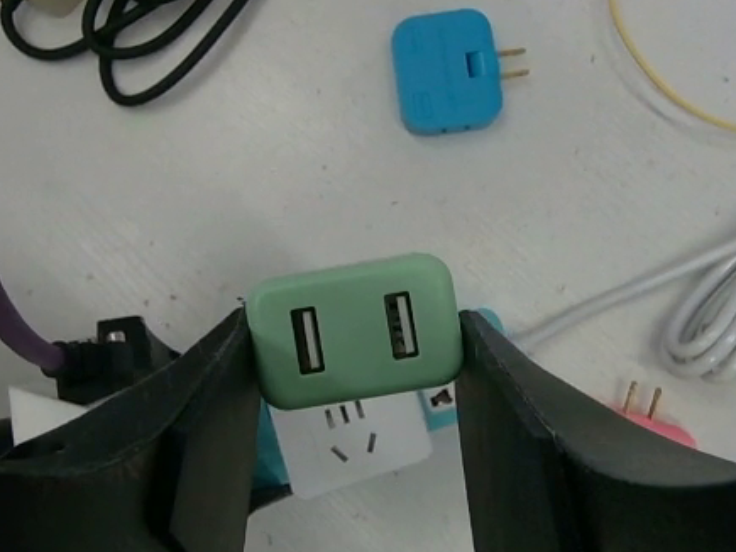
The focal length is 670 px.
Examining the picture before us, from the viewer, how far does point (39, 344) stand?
175 millimetres

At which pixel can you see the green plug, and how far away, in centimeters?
[352,317], 12.8 centimeters

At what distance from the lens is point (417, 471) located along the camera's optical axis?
35.9 cm

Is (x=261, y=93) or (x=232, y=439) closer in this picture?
(x=232, y=439)

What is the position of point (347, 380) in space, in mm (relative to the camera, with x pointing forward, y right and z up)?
(128, -4, -20)

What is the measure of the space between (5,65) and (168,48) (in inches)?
3.91

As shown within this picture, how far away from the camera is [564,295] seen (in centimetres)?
36.0

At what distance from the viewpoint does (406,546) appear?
14.05 inches

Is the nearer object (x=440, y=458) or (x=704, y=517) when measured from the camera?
(x=704, y=517)

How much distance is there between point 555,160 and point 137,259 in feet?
0.786

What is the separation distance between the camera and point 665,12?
36.5 centimetres

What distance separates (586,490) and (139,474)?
43 millimetres

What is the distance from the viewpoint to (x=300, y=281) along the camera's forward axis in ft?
0.426

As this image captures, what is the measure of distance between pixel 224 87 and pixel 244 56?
0.070 ft

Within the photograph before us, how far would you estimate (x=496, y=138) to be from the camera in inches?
14.42

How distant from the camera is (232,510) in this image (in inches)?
4.45

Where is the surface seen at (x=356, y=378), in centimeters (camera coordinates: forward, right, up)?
(12.8, -0.2, -1.9)
